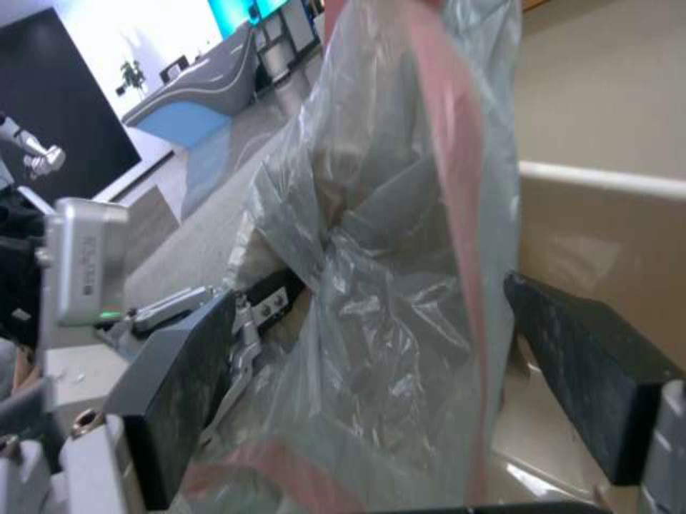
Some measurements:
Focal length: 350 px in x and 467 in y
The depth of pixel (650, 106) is 28.9 cm.
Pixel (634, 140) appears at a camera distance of 30.8 cm.
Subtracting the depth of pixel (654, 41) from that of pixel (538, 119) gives 7.2 cm.
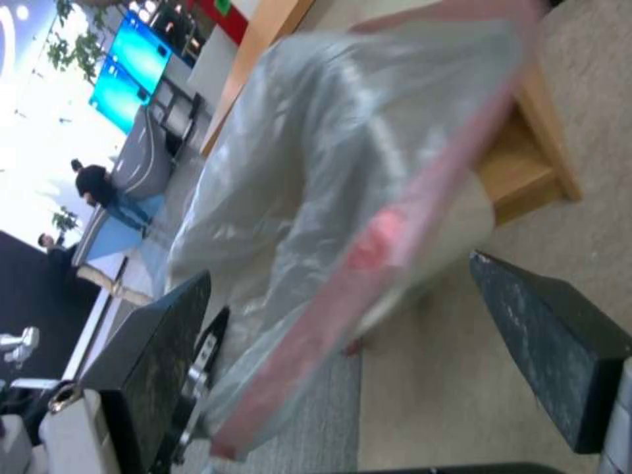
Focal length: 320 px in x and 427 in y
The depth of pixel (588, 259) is 45.0 cm.
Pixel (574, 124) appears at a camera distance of 53.7 cm.
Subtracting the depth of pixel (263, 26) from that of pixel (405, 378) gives 8.0 cm.
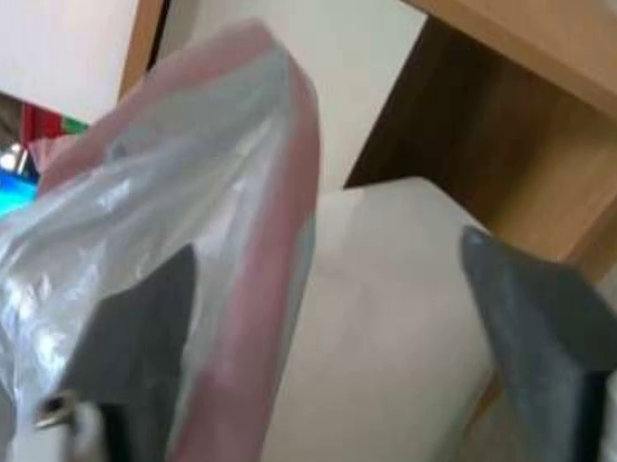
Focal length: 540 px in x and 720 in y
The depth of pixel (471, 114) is 62.0 cm.
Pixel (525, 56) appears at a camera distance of 38.4 cm.
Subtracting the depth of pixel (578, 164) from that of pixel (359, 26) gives -12.0 cm.
